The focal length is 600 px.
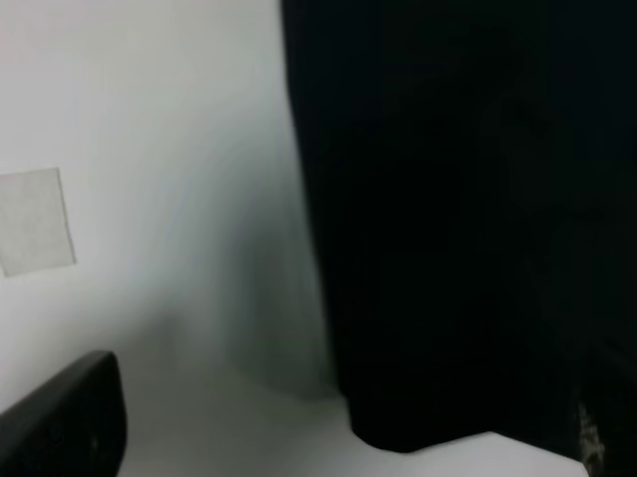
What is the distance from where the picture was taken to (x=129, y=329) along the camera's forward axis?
0.192m

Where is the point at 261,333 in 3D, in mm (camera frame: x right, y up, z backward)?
(-20, -35, -213)

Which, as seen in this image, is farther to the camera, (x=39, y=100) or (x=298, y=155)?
(x=298, y=155)

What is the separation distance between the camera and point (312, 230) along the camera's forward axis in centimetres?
21.7

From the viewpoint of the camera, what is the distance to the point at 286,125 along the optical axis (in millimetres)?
219

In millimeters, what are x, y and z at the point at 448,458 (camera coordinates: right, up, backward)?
(52, -90, -245)

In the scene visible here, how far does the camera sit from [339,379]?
223 millimetres

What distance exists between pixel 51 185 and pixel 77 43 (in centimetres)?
4.4

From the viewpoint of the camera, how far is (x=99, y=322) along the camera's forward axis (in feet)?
0.617

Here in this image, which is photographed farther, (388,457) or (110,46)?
(388,457)

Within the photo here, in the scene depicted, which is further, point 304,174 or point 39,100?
point 304,174

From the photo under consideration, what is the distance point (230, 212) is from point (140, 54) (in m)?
0.058

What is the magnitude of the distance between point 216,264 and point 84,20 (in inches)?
3.40

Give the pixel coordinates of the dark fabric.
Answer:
(459, 218)

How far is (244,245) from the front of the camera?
21.1 centimetres

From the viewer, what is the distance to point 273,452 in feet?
0.696

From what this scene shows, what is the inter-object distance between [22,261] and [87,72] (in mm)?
60

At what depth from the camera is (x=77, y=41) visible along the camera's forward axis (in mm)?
184
